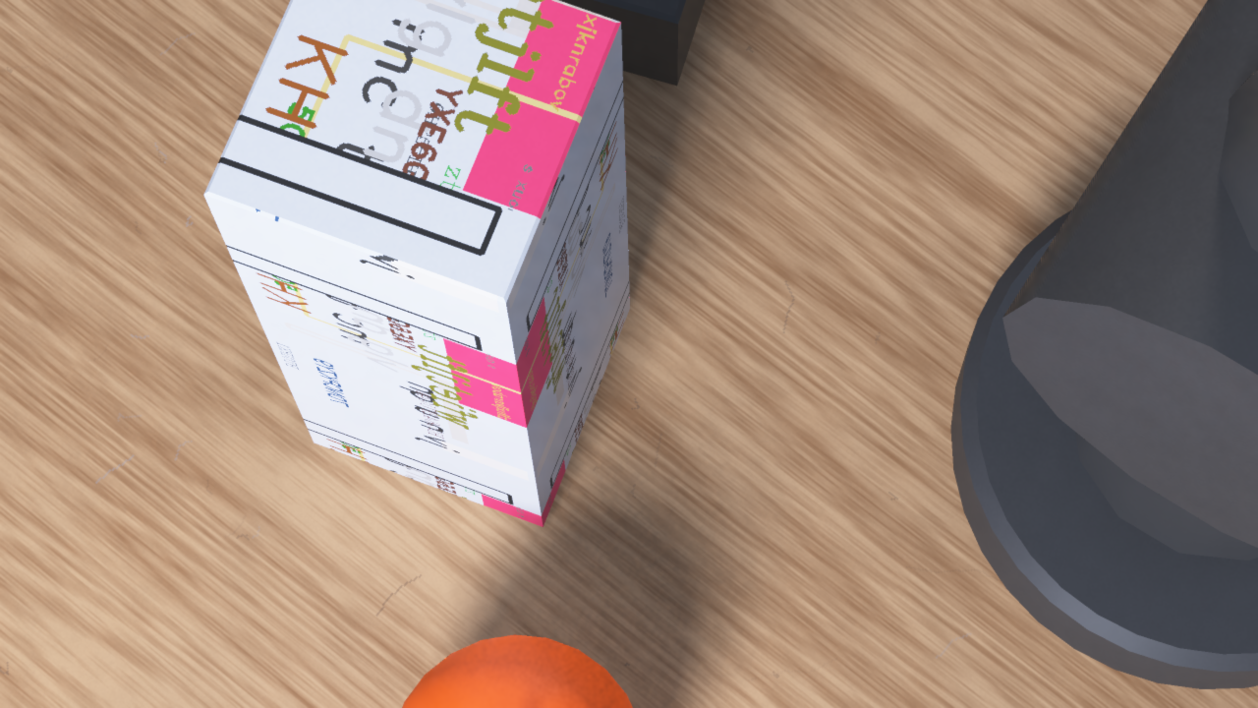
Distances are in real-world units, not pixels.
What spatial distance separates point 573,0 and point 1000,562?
198mm

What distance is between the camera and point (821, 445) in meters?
0.827

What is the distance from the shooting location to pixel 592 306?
756 millimetres

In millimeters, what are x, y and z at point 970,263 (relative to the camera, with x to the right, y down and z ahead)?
(99, -26, 842)

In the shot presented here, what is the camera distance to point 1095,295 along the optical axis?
0.607m

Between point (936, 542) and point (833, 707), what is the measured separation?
0.182ft

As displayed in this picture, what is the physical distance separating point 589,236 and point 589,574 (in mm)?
143

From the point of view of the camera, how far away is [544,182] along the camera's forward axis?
62.6cm

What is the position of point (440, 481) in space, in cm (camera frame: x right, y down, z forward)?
(-5.3, 3.6, 81.3)

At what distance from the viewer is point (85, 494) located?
82.5 cm

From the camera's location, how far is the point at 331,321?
2.261 ft

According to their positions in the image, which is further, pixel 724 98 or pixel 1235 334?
pixel 724 98

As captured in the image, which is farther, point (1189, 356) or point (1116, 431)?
point (1116, 431)

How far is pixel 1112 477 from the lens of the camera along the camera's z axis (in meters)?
0.769

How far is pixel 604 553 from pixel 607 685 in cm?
6.6

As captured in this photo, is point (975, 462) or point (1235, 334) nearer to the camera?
point (1235, 334)

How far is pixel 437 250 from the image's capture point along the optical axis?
62.2 centimetres
